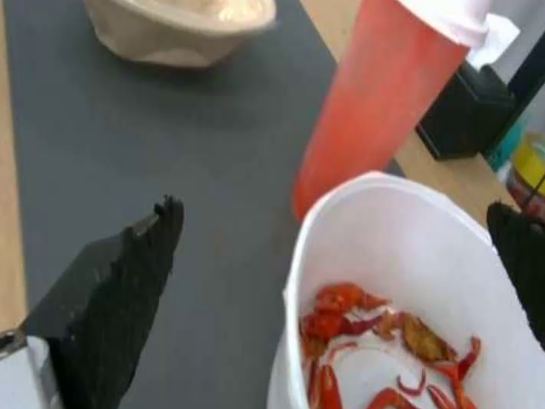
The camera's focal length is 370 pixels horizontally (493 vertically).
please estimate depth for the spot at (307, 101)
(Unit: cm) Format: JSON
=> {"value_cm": 46.7}
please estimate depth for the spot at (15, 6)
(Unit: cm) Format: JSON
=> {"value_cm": 35.7}
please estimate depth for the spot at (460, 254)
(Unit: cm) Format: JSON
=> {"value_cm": 28.8}
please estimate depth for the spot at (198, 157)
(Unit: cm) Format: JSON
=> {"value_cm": 34.5}
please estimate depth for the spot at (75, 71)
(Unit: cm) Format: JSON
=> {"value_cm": 34.2}
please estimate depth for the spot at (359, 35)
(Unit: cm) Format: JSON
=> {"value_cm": 25.4}
